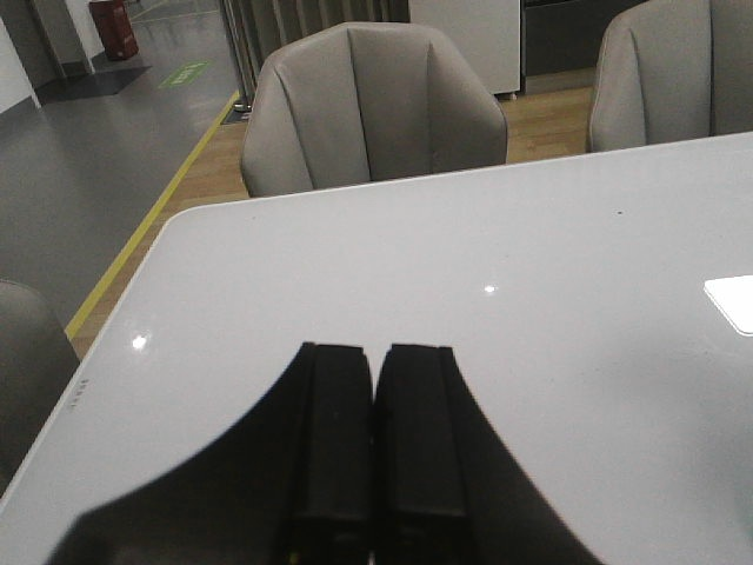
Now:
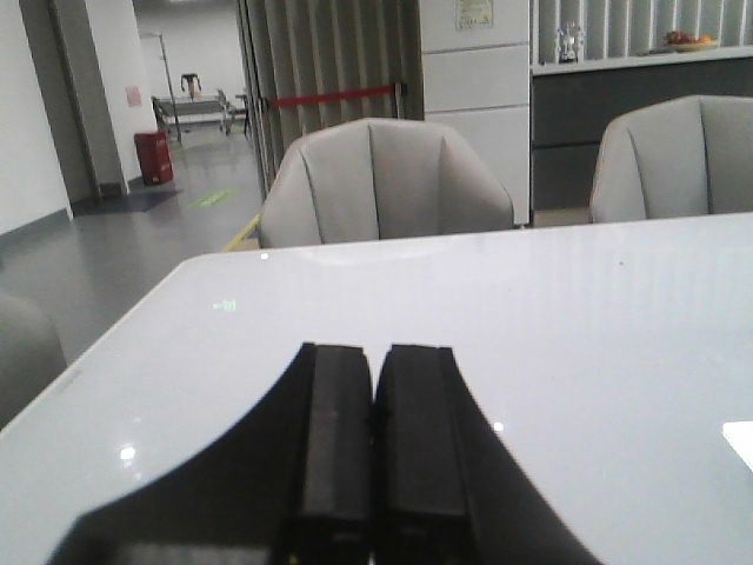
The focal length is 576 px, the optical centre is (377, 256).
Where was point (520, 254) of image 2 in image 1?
[516, 199]
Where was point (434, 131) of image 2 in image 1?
[420, 35]
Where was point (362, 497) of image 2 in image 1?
on the gripper
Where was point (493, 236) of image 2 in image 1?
[487, 172]
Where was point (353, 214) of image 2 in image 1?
[338, 137]
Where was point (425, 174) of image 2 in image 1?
[412, 88]
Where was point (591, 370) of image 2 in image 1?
[588, 363]
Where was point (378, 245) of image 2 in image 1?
[370, 188]
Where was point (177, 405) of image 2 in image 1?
[187, 417]
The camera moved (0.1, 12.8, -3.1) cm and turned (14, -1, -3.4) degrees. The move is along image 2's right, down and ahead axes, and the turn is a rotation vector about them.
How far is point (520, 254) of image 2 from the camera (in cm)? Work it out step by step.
Match in image 1: (516, 199)
Lens distortion: small
Without the rotation = (516, 199) rotated by (-14, 1, 3.4) degrees = (527, 349)
Shift in y = 349 - 254 = 95 px
Pixels from centre = 349 - 256 = 93 px
Depth = (focal length · move down - pixels from centre · move ahead) / shift = (576 · 12.8 - 93 · (-3.1)) / 95 = (7372.8 - (-288.3)) / 95 = 7661.1 / 95 = 80.6 cm
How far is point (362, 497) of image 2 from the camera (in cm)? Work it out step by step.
Match in image 1: it moves with the camera, so can't triangulate
Depth ≈ 7.6 cm
